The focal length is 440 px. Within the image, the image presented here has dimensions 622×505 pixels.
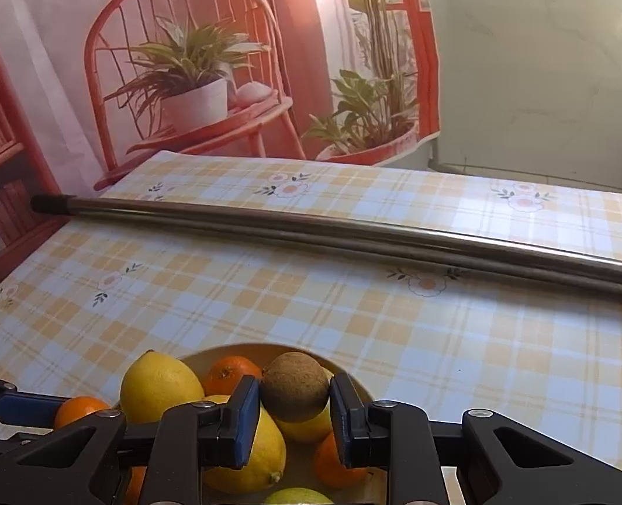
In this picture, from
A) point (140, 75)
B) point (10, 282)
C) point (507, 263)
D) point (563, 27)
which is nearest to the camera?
point (507, 263)

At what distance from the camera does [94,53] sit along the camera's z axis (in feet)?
2.149

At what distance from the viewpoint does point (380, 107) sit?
1.083 m

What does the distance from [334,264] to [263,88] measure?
0.626 metres

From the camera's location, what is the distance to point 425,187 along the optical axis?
1.540 feet

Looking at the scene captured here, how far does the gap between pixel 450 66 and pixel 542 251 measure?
44.37 inches

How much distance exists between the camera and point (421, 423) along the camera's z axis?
0.086 m

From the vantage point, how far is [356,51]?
978 mm

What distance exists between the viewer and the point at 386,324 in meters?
0.322

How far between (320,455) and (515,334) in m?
0.168

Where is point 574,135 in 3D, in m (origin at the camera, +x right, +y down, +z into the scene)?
(0.850, -0.388, 1.189)

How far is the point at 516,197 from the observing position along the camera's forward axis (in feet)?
1.397

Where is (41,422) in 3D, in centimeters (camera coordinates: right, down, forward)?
(-14.4, 8.9, 18.9)

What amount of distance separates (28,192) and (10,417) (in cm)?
64.6

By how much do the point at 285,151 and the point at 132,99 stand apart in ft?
1.224

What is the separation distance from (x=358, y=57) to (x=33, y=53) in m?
0.724

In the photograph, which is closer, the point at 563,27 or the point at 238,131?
the point at 238,131

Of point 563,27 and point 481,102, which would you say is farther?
point 481,102

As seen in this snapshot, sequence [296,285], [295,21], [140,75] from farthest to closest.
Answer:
[295,21], [140,75], [296,285]

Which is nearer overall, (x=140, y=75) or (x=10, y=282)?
(x=10, y=282)

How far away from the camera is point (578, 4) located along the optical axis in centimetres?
94.1

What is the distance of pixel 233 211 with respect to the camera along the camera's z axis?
44.0cm

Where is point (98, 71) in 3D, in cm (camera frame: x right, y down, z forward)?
(-37.8, -33.5, 67.4)
